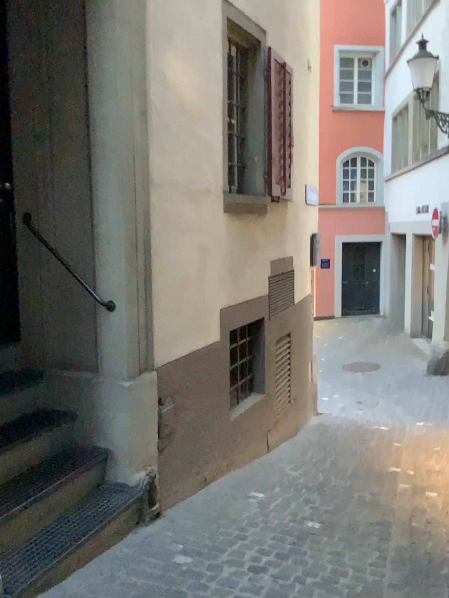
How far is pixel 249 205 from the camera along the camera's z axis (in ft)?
16.0

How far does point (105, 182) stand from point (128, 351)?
0.91 meters

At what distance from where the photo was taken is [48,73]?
3.34 m

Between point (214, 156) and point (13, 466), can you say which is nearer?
point (13, 466)

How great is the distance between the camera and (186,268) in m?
3.92

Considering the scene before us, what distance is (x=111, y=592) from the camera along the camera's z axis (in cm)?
264

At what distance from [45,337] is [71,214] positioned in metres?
0.73

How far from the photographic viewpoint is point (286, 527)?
3.51 m

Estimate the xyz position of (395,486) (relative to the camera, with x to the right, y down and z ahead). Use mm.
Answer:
(1225, 1343, 4375)

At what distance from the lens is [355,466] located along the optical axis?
15.7 ft

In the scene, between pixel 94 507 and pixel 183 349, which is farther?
pixel 183 349

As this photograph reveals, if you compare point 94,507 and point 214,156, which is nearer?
point 94,507

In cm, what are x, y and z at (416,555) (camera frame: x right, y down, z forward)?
(102, 136, 326)

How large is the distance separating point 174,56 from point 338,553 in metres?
2.98

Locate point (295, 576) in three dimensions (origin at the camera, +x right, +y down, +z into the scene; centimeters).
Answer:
(34, 131, 293)

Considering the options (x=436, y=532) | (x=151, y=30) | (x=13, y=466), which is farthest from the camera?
(x=436, y=532)

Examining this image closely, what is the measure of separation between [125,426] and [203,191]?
1.67 m

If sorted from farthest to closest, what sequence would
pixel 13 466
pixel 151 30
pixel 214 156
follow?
pixel 214 156, pixel 151 30, pixel 13 466

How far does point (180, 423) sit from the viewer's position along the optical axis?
3.91 meters

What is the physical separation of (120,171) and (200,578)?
6.64ft

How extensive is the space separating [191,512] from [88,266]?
5.11 feet

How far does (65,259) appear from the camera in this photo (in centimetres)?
345

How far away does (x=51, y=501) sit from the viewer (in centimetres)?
299
